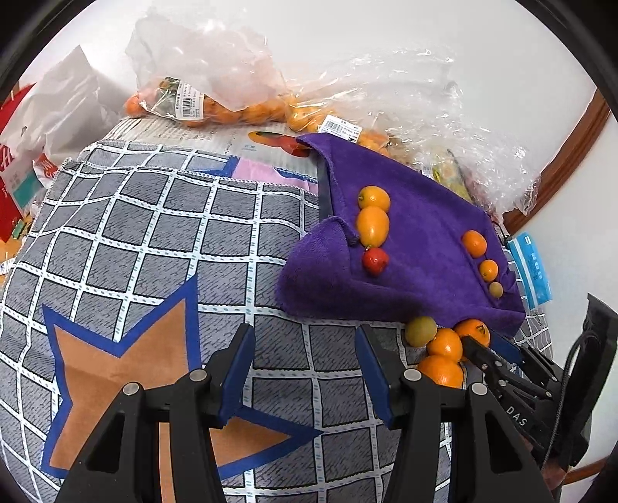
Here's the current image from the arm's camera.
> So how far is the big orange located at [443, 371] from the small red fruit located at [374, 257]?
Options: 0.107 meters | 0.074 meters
0.107 meters
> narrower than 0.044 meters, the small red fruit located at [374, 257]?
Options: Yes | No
Yes
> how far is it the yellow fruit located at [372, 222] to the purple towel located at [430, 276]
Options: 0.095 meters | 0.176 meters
0.095 meters
